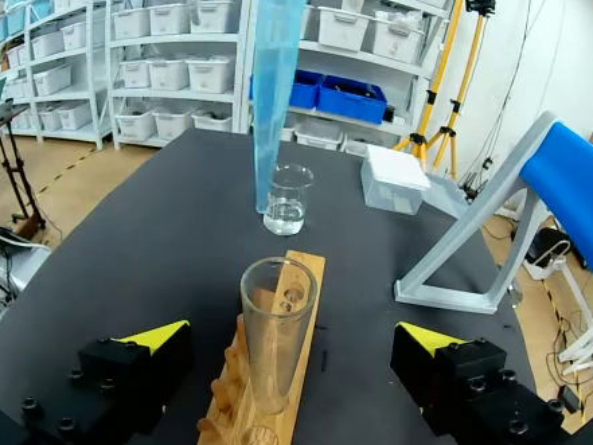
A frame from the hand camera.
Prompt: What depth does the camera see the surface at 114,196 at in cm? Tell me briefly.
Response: Roughly 41.4 centimetres.

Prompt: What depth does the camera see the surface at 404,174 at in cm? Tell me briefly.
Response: Roughly 46.8 centimetres.

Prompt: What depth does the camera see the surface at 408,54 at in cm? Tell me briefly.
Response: Roughly 137.1 centimetres.

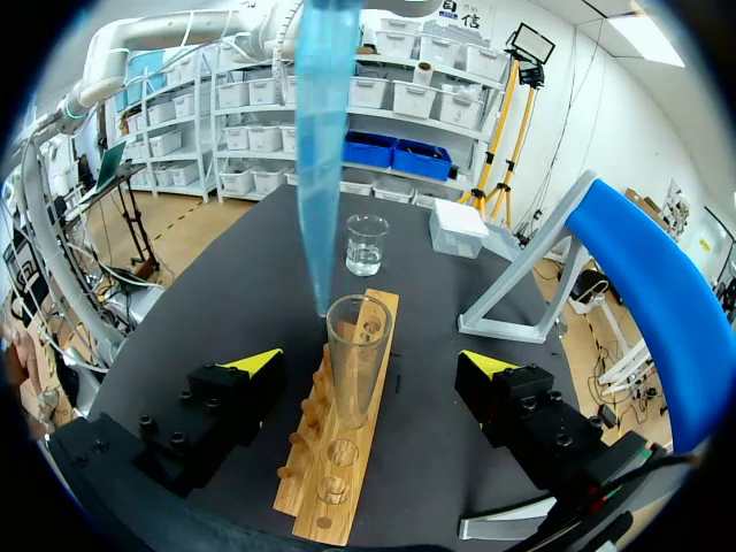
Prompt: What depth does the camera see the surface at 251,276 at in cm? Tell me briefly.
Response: Roughly 36.2 centimetres.

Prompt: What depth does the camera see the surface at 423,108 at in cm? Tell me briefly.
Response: Roughly 131.6 centimetres.

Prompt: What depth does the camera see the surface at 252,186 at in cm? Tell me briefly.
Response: Roughly 203.8 centimetres.

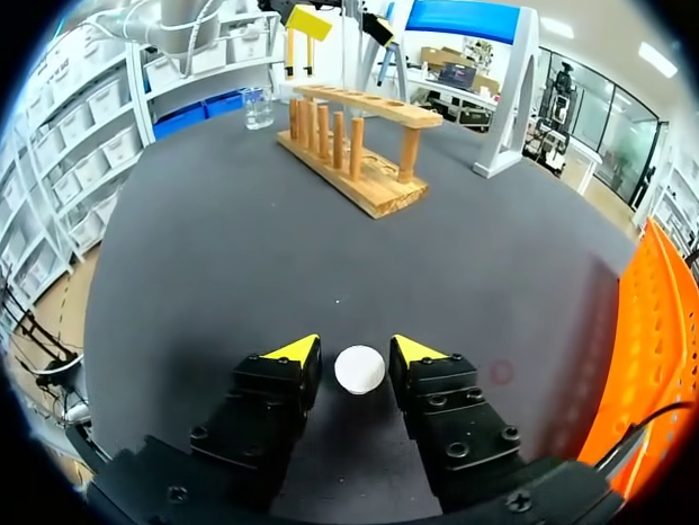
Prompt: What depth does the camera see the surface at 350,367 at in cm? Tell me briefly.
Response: Roughly 9.4 centimetres.

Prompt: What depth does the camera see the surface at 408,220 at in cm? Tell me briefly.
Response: Roughly 19.8 centimetres.

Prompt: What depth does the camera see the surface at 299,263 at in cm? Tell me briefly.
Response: Roughly 16.7 centimetres.

